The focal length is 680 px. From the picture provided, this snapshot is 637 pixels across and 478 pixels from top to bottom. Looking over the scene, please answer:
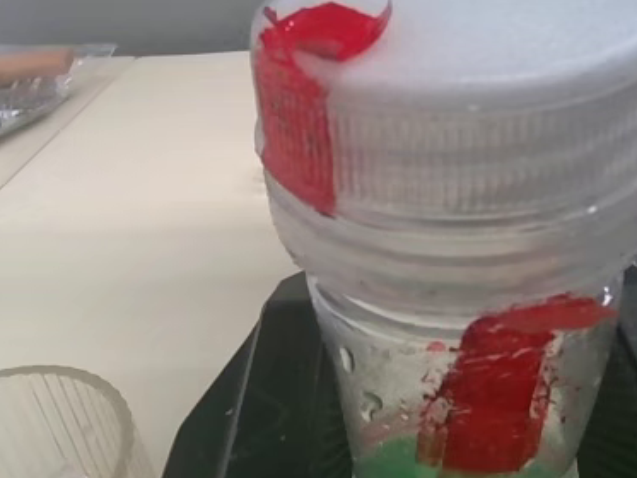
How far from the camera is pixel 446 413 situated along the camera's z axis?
6.1 cm

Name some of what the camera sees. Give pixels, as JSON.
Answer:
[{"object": "cap", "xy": [472, 58]}]

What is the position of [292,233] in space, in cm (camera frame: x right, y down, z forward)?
(-0.2, -0.1, 6.0)

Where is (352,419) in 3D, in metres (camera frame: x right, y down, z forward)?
(0.004, 0.018, 0.068)

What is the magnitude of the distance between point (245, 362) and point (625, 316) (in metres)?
0.04

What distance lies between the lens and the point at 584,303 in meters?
0.06

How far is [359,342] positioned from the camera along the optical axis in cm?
6.2

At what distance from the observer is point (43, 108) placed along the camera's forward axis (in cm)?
52.7

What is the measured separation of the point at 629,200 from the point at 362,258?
0.02 meters

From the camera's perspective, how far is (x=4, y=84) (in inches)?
21.34

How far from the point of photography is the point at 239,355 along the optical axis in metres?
0.07

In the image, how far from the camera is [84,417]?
0.588 feet

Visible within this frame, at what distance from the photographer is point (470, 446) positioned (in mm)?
63

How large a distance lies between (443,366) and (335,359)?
1.2 centimetres
